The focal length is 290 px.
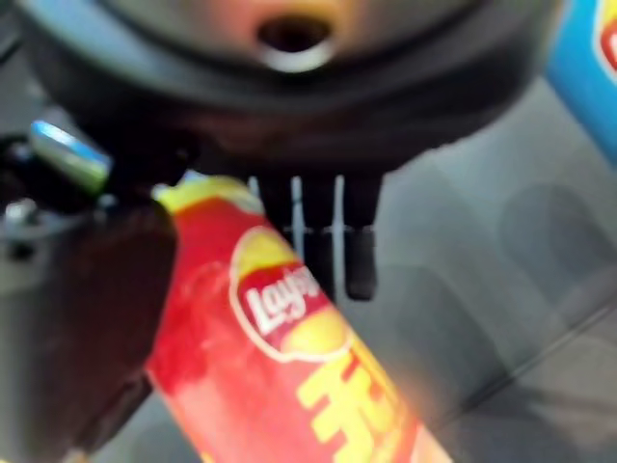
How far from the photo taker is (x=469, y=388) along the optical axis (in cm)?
23.0

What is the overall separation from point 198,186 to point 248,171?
0.02 meters

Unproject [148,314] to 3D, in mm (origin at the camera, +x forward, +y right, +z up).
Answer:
(65, -36, -17)

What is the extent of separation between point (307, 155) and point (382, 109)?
2.0 centimetres

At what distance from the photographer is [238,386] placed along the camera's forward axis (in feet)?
0.24

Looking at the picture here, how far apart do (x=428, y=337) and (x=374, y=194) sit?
17.6cm

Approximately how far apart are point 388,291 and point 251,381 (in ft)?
0.61

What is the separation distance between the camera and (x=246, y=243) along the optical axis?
0.08 meters

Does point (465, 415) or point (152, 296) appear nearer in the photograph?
point (152, 296)

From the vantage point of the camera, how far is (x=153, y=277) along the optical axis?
0.06m

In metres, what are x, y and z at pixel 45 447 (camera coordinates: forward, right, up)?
(0.061, -0.056, -0.044)

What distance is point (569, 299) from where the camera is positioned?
223mm

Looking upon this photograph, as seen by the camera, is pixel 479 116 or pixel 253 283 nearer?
pixel 479 116

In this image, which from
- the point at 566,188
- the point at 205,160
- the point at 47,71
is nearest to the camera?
the point at 47,71

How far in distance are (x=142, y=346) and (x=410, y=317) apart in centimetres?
21.4

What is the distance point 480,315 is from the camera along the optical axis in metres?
0.23

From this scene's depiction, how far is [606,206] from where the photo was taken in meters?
0.23

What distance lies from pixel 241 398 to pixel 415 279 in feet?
0.65

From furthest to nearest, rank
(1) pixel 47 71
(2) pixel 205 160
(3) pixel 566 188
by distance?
(3) pixel 566 188 → (2) pixel 205 160 → (1) pixel 47 71

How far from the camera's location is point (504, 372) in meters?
0.23

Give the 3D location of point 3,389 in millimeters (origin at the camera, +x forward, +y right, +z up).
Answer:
(53, -57, -28)

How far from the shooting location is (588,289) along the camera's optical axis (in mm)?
222

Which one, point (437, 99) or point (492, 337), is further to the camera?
point (492, 337)
